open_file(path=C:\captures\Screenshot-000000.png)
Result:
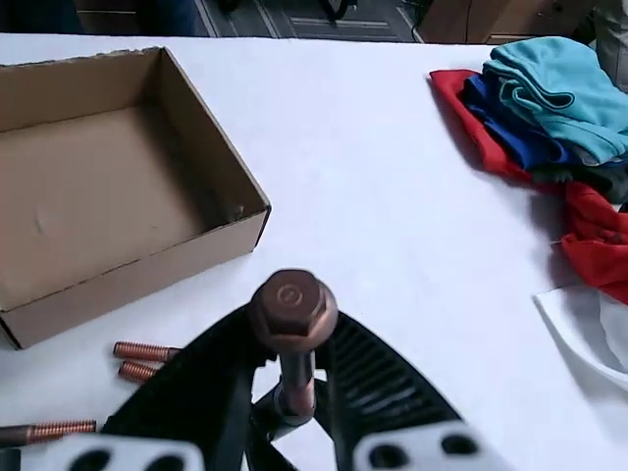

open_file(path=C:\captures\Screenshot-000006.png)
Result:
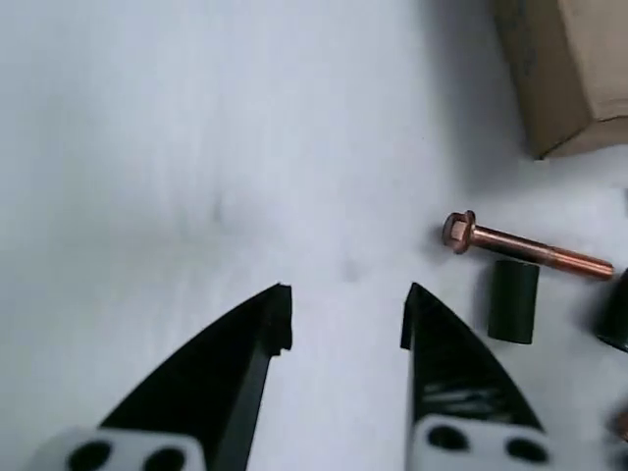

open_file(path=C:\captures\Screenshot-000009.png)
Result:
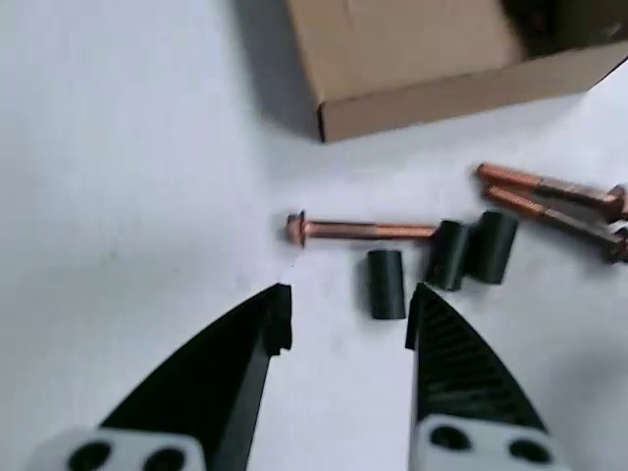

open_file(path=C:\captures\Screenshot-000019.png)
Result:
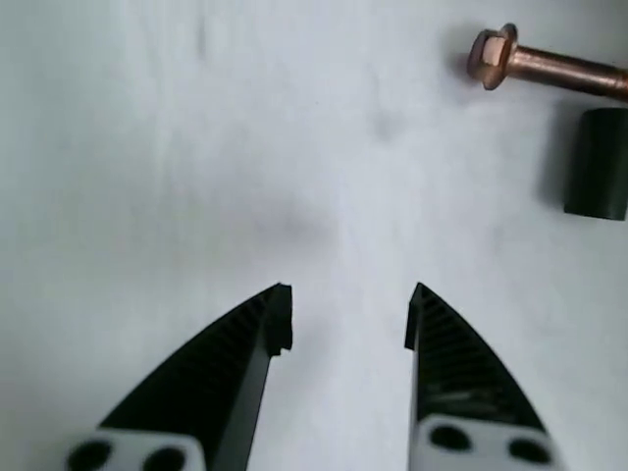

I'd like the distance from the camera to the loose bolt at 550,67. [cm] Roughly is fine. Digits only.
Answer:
15
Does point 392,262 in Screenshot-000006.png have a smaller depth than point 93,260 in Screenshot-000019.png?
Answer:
No
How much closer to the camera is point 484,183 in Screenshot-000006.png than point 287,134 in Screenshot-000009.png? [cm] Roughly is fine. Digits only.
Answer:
3
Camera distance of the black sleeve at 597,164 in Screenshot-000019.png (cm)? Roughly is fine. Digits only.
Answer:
14
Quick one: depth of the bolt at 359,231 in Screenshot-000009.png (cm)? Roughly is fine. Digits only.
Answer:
22
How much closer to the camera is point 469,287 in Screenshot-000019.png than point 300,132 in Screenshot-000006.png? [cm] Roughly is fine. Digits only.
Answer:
6
